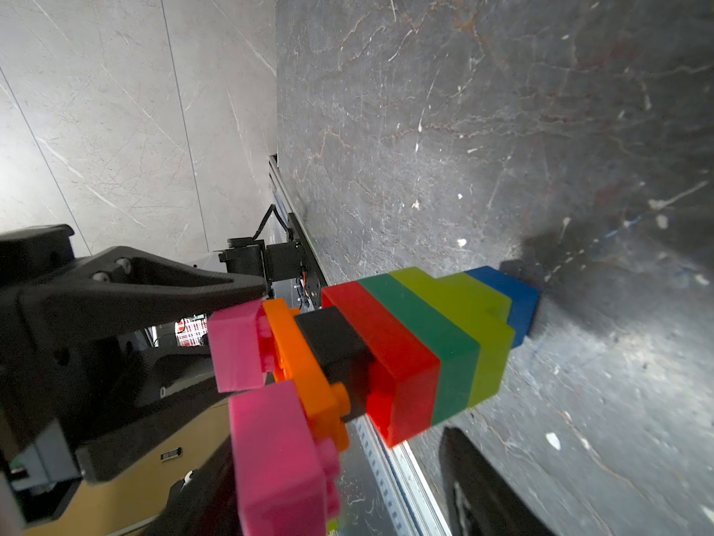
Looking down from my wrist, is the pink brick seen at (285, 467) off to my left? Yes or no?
yes
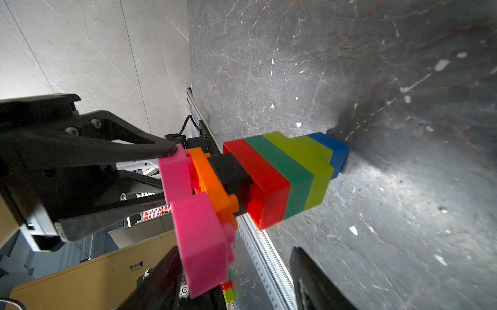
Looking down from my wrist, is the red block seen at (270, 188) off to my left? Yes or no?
no
